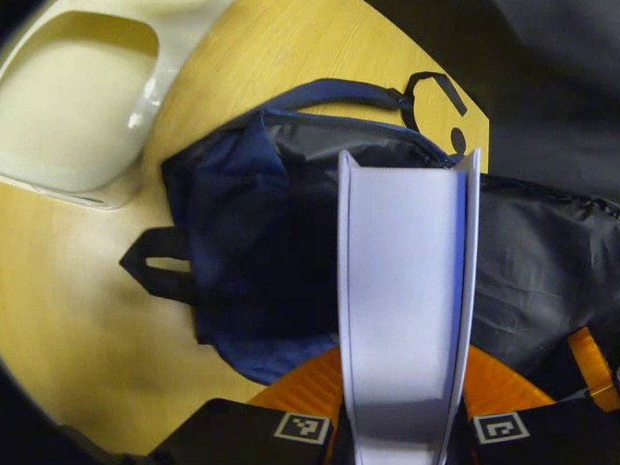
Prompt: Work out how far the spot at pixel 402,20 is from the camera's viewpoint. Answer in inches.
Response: 13.0 in.

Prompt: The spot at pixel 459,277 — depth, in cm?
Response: 7.7 cm.

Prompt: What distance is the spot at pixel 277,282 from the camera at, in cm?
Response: 21.9 cm.

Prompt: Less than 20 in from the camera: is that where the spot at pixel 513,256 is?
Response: Yes.

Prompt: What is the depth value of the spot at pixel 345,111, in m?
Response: 0.293 m.

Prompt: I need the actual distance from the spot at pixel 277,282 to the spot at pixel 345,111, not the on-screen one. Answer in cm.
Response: 21.4 cm.

